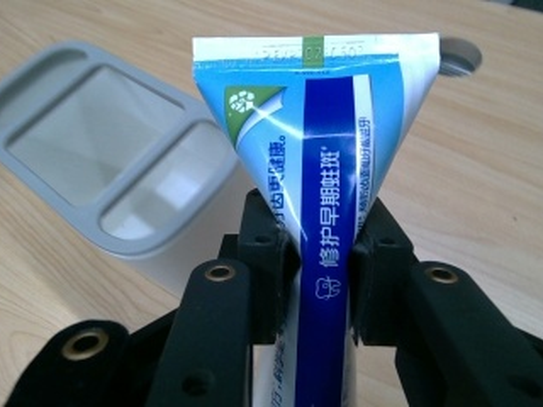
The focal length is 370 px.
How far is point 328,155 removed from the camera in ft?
0.25

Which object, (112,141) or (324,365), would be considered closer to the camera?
(324,365)

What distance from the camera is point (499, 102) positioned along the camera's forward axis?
0.935 feet

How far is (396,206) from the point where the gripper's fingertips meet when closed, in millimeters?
163

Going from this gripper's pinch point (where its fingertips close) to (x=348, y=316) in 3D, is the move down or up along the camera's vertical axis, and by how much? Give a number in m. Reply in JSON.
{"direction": "down", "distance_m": 0.018}

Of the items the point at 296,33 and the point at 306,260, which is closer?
the point at 306,260

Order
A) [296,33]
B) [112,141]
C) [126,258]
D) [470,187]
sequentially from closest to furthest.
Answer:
[126,258]
[112,141]
[470,187]
[296,33]

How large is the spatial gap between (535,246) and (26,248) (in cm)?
36.0

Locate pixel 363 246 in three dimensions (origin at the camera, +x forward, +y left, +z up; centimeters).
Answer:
(7.6, -1.9, -0.9)

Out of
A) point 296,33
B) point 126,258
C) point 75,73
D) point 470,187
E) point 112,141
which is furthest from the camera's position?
point 296,33

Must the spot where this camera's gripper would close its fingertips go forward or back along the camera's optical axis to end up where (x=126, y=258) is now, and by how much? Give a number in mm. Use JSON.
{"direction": "forward", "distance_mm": 31}

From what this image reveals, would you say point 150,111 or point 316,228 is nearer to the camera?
point 316,228

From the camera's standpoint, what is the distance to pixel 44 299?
0.26 m

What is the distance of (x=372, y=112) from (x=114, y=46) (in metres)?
0.39

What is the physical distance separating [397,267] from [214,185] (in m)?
0.09

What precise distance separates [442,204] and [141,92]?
203mm

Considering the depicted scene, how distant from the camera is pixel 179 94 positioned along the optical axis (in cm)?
17.8

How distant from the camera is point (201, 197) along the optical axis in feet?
0.48

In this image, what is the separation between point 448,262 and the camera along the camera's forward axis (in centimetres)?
23.3

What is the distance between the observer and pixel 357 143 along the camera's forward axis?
0.246ft

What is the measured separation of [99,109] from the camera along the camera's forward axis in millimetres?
192

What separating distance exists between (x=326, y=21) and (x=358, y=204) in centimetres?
33.6

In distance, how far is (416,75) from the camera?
75mm

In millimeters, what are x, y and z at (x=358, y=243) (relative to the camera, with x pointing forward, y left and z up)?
(78, -19, -9)

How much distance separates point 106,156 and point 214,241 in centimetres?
6.6

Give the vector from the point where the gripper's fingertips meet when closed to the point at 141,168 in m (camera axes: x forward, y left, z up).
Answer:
(0.047, 0.067, 0.021)

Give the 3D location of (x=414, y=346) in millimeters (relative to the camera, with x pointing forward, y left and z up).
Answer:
(66, -26, -26)
